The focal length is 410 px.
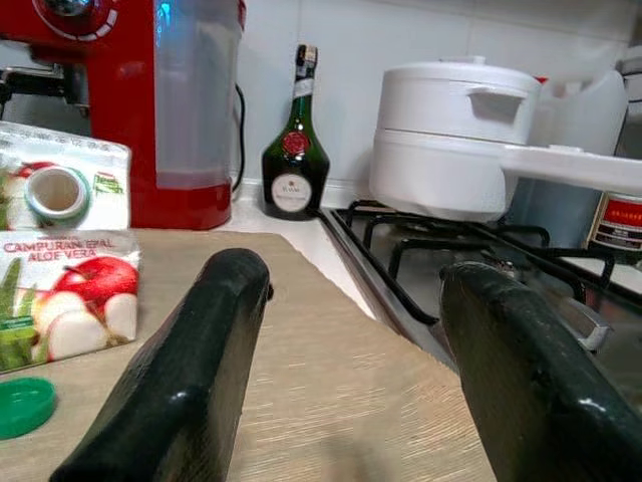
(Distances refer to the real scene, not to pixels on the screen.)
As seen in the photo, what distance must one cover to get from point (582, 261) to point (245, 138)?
0.537 meters

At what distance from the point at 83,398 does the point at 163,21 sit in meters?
0.373

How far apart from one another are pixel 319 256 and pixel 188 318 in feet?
1.274

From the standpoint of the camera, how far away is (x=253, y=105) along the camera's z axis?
0.653m

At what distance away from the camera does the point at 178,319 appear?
0.067m

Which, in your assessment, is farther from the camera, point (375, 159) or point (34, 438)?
point (375, 159)

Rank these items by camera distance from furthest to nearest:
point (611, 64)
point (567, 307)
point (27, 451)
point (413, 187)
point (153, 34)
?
point (611, 64), point (413, 187), point (153, 34), point (567, 307), point (27, 451)

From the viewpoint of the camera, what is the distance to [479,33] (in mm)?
696

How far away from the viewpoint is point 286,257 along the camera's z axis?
429 mm

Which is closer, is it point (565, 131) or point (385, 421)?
point (385, 421)

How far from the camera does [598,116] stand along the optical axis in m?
0.557

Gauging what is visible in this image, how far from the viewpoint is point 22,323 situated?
205 mm

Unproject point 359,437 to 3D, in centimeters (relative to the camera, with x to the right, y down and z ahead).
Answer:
(1.8, 8.8, 17.8)

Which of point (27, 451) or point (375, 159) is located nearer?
point (27, 451)

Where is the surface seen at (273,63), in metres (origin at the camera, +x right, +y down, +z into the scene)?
(-0.072, -0.275, 0.643)

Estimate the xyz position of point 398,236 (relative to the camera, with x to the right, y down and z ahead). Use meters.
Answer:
(0.104, -0.001, 0.528)

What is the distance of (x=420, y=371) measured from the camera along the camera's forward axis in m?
0.232

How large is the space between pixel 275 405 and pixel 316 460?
0.040 metres

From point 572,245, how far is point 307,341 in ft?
1.720

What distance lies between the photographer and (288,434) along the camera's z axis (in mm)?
177

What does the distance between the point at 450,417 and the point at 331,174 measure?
21.31 inches

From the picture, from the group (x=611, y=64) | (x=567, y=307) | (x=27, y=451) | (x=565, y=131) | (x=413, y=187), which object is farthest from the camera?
(x=611, y=64)

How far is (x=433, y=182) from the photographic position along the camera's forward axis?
0.475 metres
